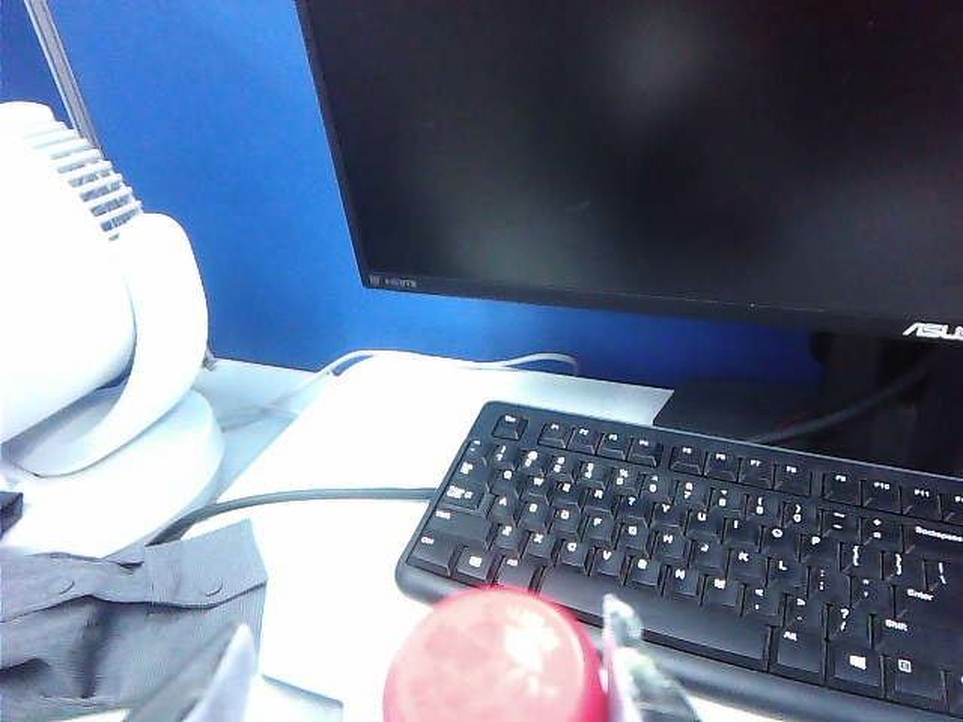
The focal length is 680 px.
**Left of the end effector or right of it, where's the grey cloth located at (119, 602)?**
For the grey cloth located at (119, 602), it's left.

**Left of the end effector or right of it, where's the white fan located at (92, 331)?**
For the white fan located at (92, 331), it's left.

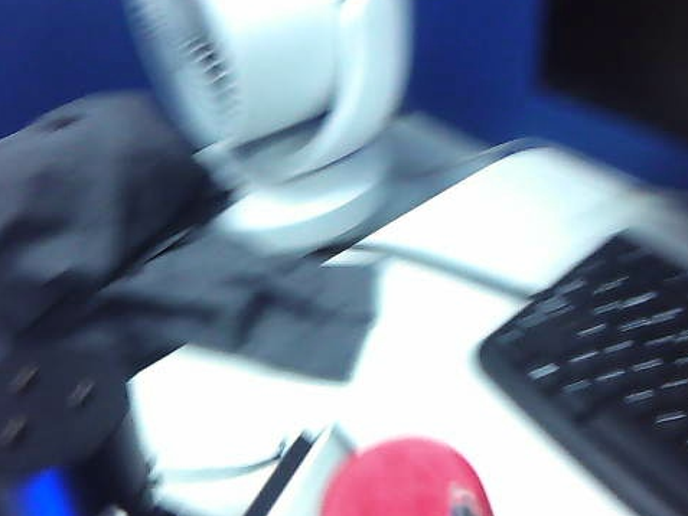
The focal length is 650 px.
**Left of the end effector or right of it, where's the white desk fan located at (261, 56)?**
For the white desk fan located at (261, 56), it's left.

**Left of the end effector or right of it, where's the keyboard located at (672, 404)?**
For the keyboard located at (672, 404), it's right.

